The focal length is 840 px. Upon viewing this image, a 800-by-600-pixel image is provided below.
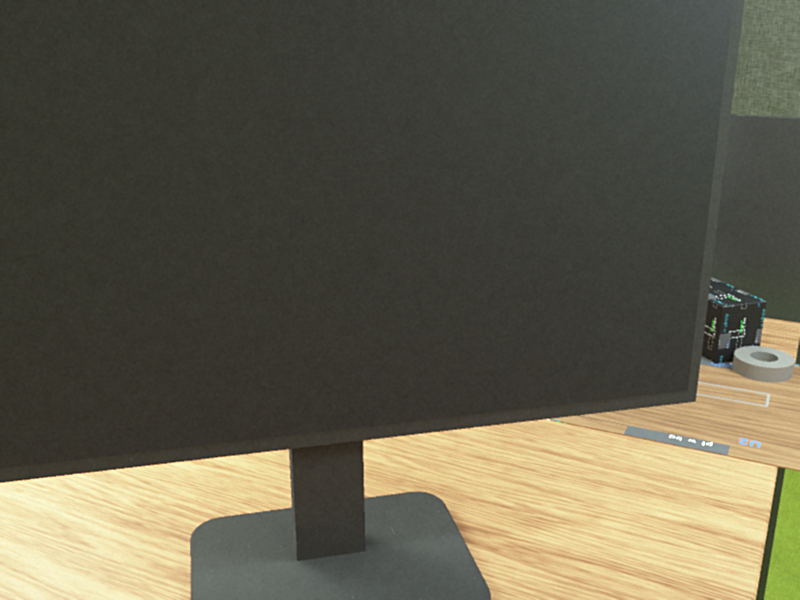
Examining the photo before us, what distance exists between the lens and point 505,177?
595mm

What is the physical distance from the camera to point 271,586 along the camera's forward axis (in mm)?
639

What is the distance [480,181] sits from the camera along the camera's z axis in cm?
59.2

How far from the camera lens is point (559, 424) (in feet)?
2.98

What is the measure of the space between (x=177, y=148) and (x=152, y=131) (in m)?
0.02

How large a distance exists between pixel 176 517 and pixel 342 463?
19.1cm

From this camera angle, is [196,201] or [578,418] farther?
[578,418]

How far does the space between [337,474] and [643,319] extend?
10.50 inches

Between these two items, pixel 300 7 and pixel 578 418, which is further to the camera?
pixel 578 418

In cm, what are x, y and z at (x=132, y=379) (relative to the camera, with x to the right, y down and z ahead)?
(-18.3, 5.5, 57.9)

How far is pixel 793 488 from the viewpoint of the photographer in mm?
2531

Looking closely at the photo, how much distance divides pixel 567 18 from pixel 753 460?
1.620 ft

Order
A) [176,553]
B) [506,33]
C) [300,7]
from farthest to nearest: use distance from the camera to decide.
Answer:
[176,553] > [506,33] > [300,7]

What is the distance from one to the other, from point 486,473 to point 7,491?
1.473ft

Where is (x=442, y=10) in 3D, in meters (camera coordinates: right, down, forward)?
(0.028, -0.188, 0.549)

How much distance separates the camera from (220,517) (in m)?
0.73

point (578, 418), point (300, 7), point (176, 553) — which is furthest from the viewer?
point (578, 418)

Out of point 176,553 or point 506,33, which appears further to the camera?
point 176,553

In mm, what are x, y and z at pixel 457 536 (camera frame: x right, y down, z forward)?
(48, 196, 698)

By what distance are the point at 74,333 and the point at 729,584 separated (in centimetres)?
52.0

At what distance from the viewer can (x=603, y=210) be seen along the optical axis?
62.1 cm

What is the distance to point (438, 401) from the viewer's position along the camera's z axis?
0.64 meters

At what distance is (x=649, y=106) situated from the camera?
0.60m
